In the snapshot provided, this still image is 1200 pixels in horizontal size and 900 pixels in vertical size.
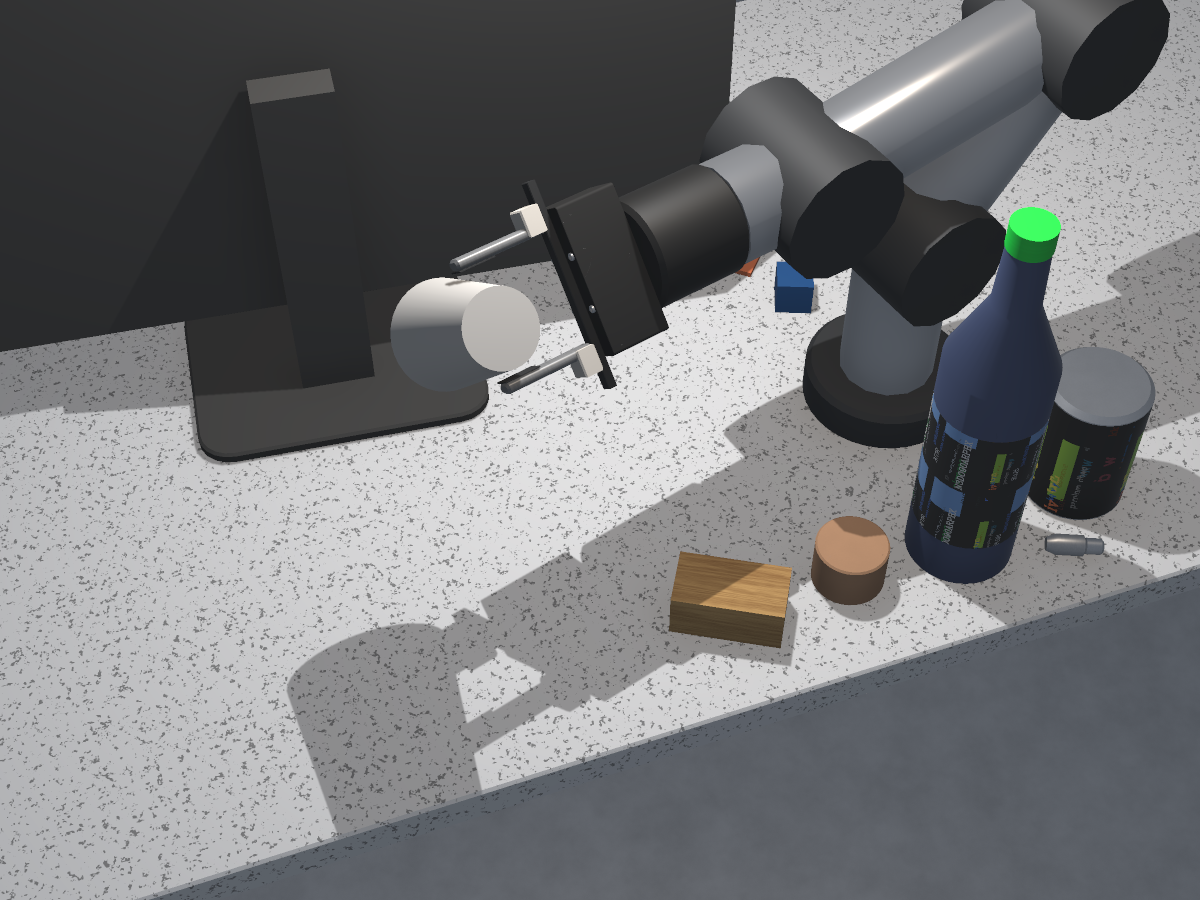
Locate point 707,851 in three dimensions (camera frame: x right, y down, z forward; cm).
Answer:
(12.9, 48.1, 214.0)

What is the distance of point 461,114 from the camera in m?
1.235

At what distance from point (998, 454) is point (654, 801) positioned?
3.738ft

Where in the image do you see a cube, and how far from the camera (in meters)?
[792, 290], 1.407 meters

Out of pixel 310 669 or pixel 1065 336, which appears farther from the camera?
pixel 1065 336

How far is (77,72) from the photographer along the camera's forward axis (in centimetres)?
113.8

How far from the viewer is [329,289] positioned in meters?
1.290

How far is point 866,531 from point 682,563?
0.130 metres

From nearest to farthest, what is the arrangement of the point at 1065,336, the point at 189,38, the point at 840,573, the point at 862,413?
the point at 189,38 → the point at 840,573 → the point at 862,413 → the point at 1065,336

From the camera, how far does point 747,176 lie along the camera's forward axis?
3.631 feet

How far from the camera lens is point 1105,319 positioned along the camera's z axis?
142.1 cm

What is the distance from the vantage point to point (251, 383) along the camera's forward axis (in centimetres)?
136.3

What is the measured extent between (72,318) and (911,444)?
2.032ft

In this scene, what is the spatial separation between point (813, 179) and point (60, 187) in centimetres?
50.4

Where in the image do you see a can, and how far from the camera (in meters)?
(1092, 433), 1.213 meters

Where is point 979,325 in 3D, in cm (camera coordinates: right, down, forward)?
(23.4, -7.7, 110.2)

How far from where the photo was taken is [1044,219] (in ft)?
3.444

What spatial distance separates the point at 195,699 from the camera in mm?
1188
